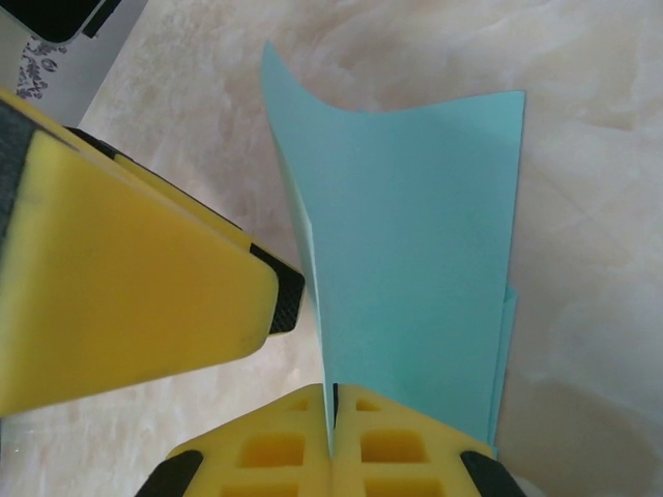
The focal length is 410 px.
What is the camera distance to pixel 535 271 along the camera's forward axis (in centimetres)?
10.1

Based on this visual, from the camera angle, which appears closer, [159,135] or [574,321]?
[574,321]

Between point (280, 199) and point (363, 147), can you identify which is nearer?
point (363, 147)

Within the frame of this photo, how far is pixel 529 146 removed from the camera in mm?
112

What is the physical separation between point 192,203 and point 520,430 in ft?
0.313

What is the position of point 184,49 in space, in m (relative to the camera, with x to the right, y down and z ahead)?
(-0.113, -0.157, 0.310)

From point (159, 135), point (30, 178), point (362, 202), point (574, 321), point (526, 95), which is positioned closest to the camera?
point (30, 178)

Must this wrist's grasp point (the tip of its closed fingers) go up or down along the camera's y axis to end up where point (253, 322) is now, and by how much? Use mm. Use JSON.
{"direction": "up", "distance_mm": 24}

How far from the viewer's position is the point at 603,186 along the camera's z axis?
0.318 ft

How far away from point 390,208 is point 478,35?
2.58 inches

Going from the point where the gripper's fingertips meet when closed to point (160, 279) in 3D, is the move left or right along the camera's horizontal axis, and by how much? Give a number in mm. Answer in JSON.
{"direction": "left", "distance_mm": 25}

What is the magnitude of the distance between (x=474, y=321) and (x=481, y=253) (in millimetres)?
19

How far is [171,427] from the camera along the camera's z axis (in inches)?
6.87

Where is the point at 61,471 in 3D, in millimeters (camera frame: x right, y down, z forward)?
(-150, 122, 224)

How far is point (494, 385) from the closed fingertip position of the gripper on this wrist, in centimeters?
3.9

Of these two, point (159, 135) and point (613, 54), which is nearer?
point (613, 54)

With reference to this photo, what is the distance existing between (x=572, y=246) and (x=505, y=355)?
0.031m

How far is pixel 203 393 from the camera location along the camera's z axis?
0.168 meters

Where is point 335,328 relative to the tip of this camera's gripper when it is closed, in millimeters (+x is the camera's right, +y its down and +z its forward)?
(0, -11, 38)

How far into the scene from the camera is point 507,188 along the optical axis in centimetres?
11.1

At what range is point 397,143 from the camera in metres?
0.140

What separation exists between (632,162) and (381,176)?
7.0 cm

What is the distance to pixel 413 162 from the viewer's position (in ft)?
0.438

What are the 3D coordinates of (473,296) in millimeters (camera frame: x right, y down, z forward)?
(38, 12, 108)

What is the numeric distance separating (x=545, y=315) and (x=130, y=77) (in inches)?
16.41

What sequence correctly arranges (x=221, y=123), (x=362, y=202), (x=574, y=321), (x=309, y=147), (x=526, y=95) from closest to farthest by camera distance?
1. (x=574, y=321)
2. (x=526, y=95)
3. (x=362, y=202)
4. (x=309, y=147)
5. (x=221, y=123)

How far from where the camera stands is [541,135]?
111 mm
